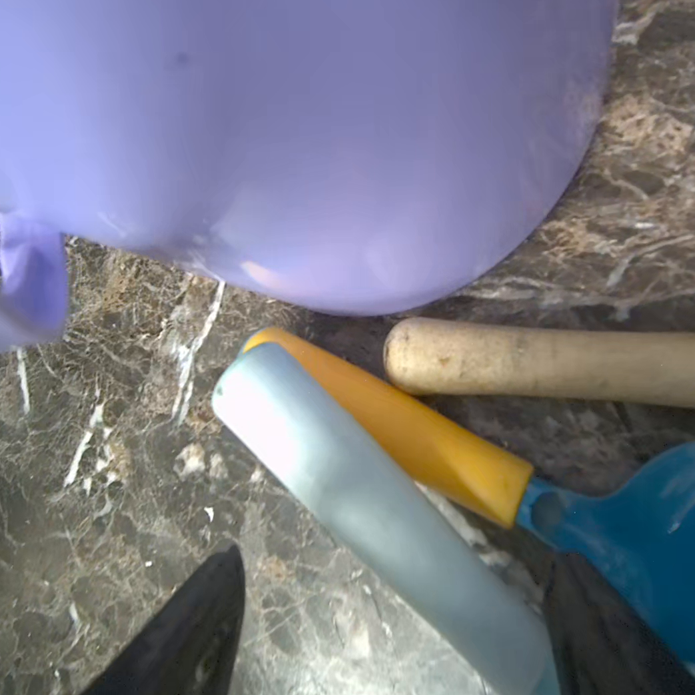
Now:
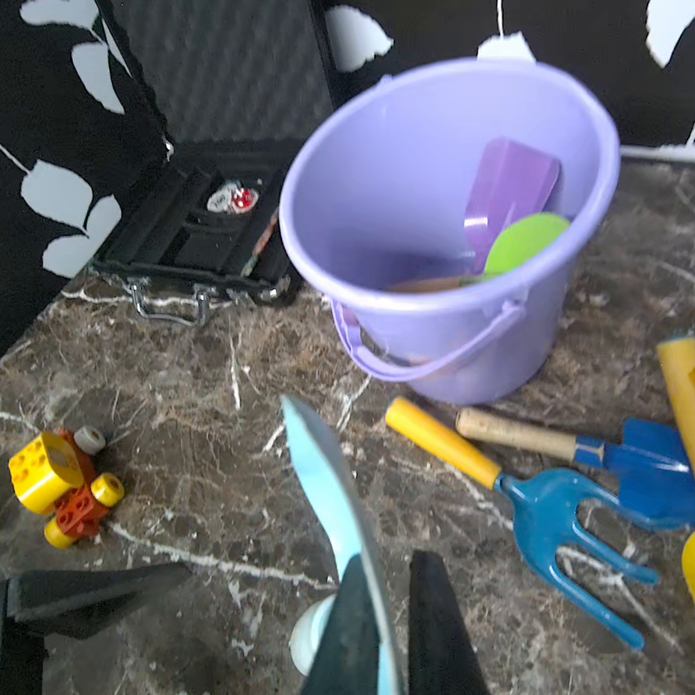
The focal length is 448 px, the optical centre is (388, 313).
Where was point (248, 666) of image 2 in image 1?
out of view
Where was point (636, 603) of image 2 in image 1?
out of view
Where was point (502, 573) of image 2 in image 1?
out of view
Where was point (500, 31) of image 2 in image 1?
out of view
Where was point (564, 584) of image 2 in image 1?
out of view
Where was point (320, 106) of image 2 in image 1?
out of view
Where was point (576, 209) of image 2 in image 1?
out of view
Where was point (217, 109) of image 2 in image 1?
out of view
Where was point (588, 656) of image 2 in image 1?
out of view
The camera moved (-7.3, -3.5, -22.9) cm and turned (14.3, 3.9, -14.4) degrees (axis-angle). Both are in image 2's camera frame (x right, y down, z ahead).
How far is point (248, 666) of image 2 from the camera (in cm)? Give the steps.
Same point in image 1: out of view, so can't triangulate
Depth ≈ 32.3 cm
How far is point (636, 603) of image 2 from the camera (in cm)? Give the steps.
Same point in image 1: out of view, so can't triangulate
Depth ≈ 28.9 cm
